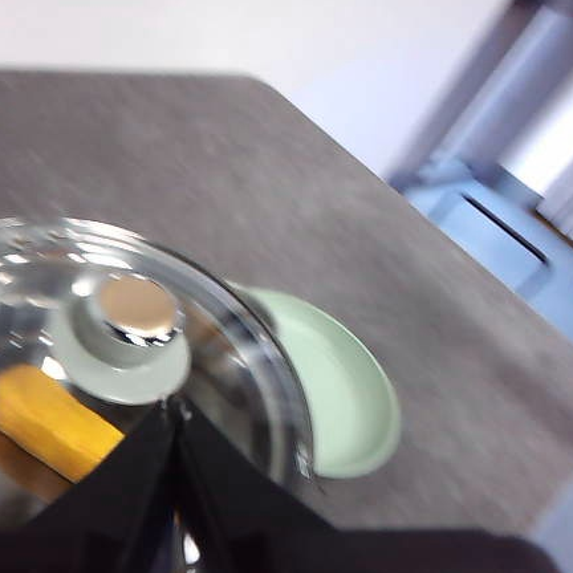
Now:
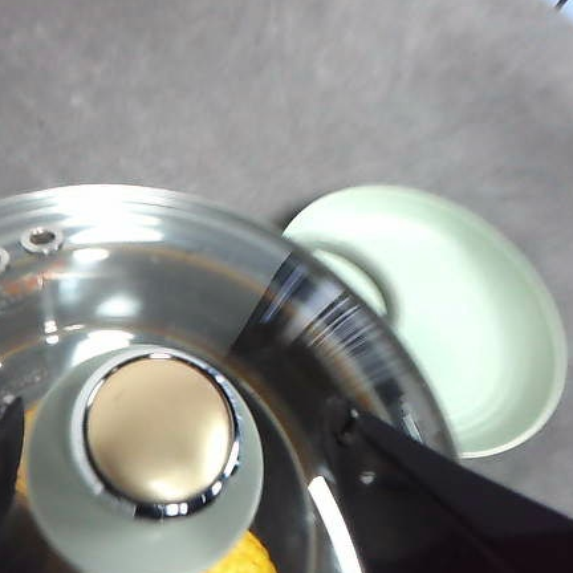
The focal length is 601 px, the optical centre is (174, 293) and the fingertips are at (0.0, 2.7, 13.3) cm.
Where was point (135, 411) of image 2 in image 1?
[125, 298]
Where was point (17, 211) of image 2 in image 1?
[42, 224]
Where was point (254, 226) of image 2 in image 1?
[192, 264]
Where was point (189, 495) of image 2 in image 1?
[146, 336]
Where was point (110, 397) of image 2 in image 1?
[112, 289]
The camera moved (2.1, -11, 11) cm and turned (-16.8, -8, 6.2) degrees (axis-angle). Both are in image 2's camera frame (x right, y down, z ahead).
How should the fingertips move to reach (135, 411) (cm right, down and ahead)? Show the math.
Same point in image 1: (125, 298)
Lens distortion: small
Without the rotation = (125, 298) rotated by (16.8, 8, -6.2) degrees = (200, 118)
Disparity in y = 118 - 411 = -293 px
Pixels from centre = 118 - 293 = -175 px
Depth = (focal length · move down - pixels from centre · move ahead) / disparity = (601 · (-11) - (-175) · 11) / (-293) = (-6611 - (-1925)) / (-293) = -4686 / (-293) = 16.0 cm
Right of the camera = (x - centre x) · depth / focal length = (135 - 174) · 16.0 / 601 = -1.0 cm
Down from the camera = (y - centre y) · depth / focal length = (411 - 293) · 16.0 / 601 = 3.1 cm
From the fingertips = (right, down, depth) - fingertips = (-1.0, 3.1, 16.0) - (0.0, 2.7, 13.3) = (-1.0, 0.4, 2.7) cm
Between the fingers? no
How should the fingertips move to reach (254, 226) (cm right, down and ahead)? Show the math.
Same point in image 1: (192, 264)
Lens distortion: small
Without the rotation = (192, 264) rotated by (16.8, 8, -6.2) degrees = (267, 71)
Disparity in y = 71 - 226 = -155 px
Pixels from centre = 71 - 293 = -222 px
Depth = (focal length · move down - pixels from centre · move ahead) / disparity = (601 · (-11) - (-222) · 11) / (-155) = (-6611 - (-2442)) / (-155) = -4169 / (-155) = 26.9 cm
Right of the camera = (x - centre x) · depth / focal length = (254 - 174) · 26.9 / 601 = 3.6 cm
Down from the camera = (y - centre y) · depth / focal length = (226 - 293) · 26.9 / 601 = -3.0 cm
From the fingertips = (right, down, depth) - fingertips = (3.6, -3.0, 26.9) - (0.0, 2.7, 13.3) = (3.6, -5.7, 13.6) cm
Between the fingers? no
